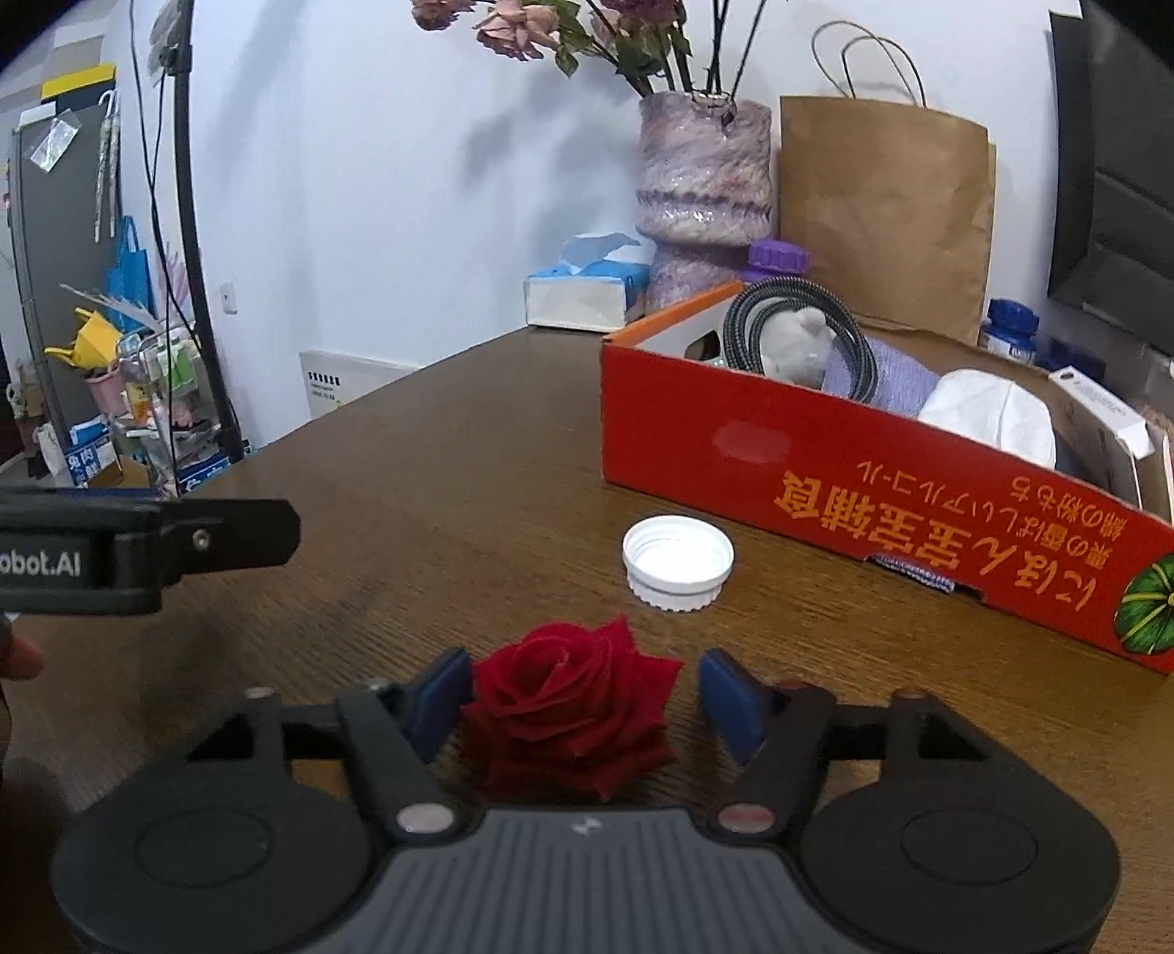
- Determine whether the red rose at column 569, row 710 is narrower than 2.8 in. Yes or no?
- yes
